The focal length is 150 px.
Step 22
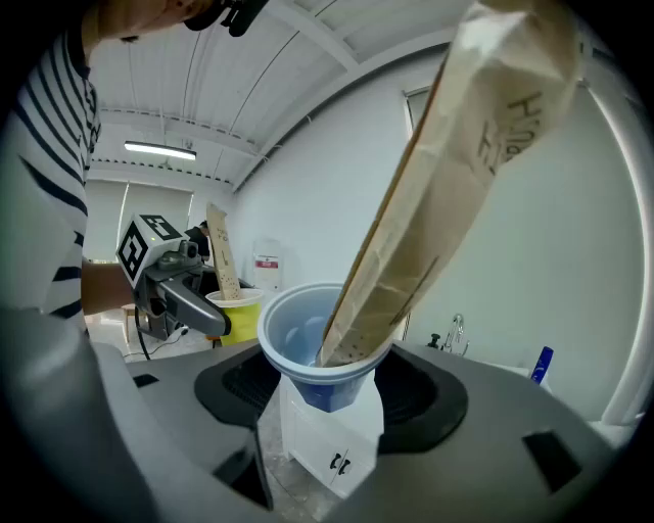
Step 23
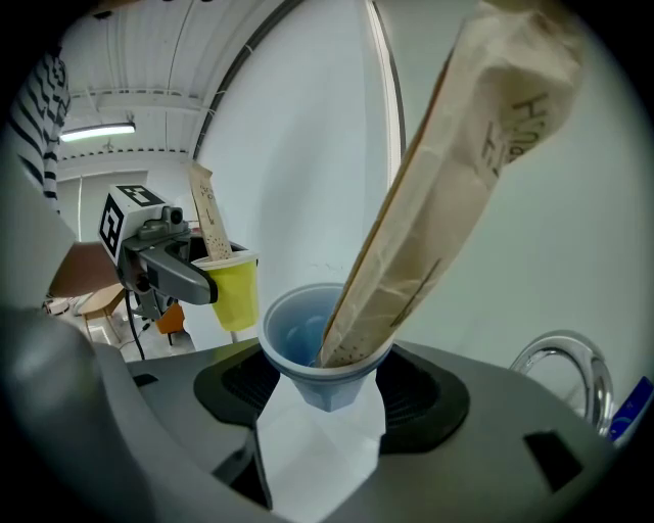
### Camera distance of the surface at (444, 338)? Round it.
31 centimeters

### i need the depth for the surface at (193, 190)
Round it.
14 centimeters

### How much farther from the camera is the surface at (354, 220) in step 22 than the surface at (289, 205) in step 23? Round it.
53 centimeters

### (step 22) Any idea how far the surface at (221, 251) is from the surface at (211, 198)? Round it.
418 centimeters

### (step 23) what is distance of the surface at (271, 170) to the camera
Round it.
45 centimeters

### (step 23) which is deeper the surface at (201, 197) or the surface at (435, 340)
the surface at (435, 340)

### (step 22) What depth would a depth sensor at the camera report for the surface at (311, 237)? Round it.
120 centimeters

